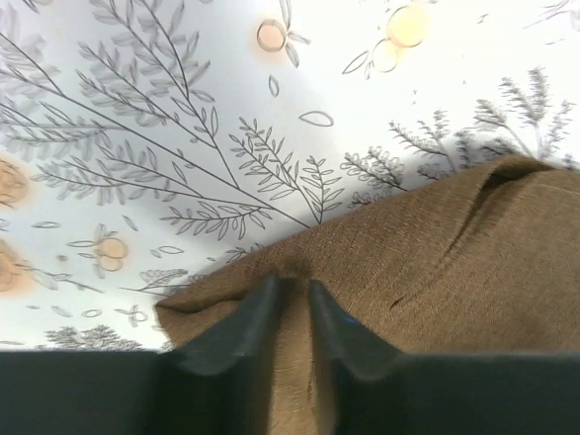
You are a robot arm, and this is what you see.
I'm aiming for the cloth at [496, 257]: left or right from here?
[A] left
[B] right
=> [B] right
Measured only along the gripper's pointing direction, how far away from the fingertips is the cloth at [496, 257]?
=> 2.3 centimeters.
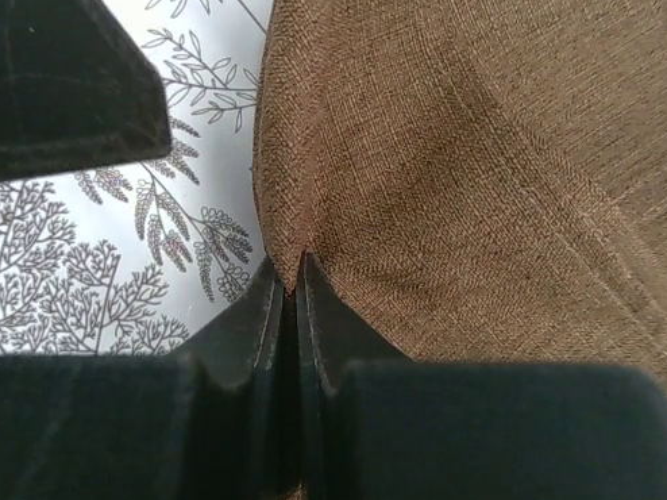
I'm aiming for the brown weave at [492, 134]: left or right from here?
[A] right
[B] left
=> [A] right
Measured only along the gripper's pointing direction, how far away from the fingertips is the brown weave at [492, 134]?
[A] 3.0 centimeters
[B] 5.6 centimeters
=> [A] 3.0 centimeters
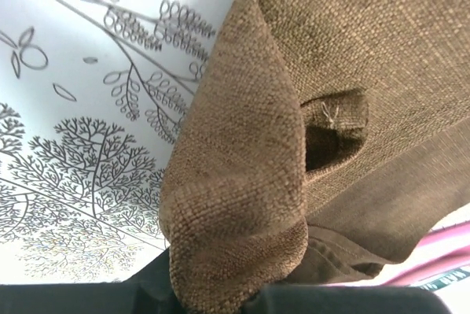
I'm aiming for the cloth at [325, 123]: left or right from here?
[A] right
[B] left
=> [A] right
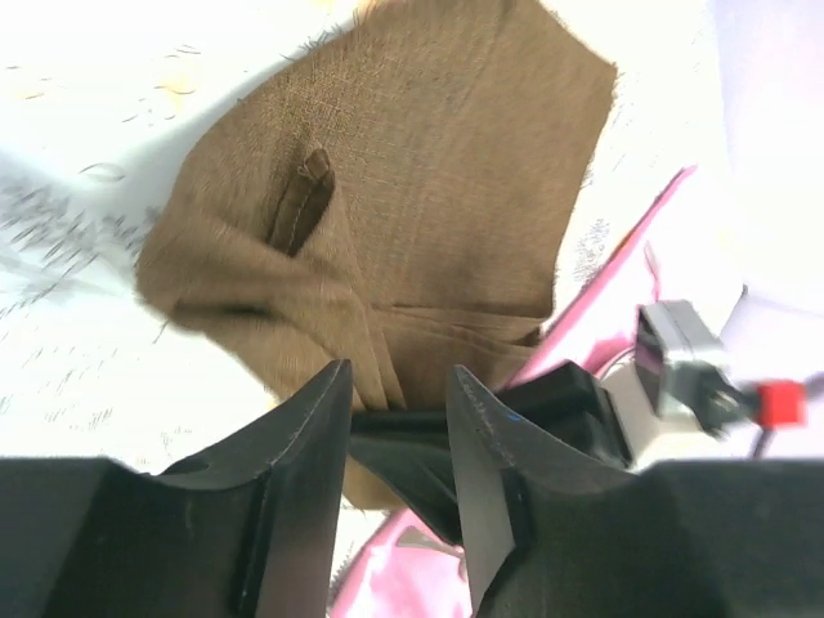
I'm aiming for the curled napkin at [370, 215]: left or right from here?
[A] left
[B] right
=> [A] left
